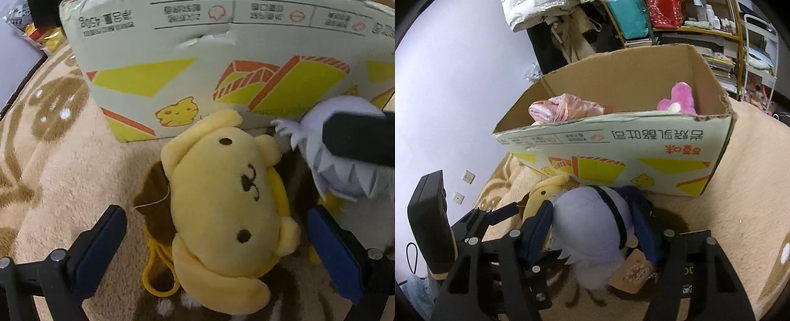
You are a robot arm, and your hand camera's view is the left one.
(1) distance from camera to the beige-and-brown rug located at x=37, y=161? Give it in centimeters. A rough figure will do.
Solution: The camera is 17cm from the beige-and-brown rug located at x=37, y=161.
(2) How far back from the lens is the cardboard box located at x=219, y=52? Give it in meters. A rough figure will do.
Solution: About 0.10m from the camera.
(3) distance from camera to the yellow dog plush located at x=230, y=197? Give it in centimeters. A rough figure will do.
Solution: Its depth is about 10cm.
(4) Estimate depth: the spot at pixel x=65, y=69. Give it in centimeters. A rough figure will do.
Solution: It's 24cm away.
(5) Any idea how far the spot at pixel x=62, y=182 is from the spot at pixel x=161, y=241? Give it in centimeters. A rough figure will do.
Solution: Estimated: 11cm.
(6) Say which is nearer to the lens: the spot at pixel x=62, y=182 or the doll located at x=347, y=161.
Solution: The doll located at x=347, y=161, I think.
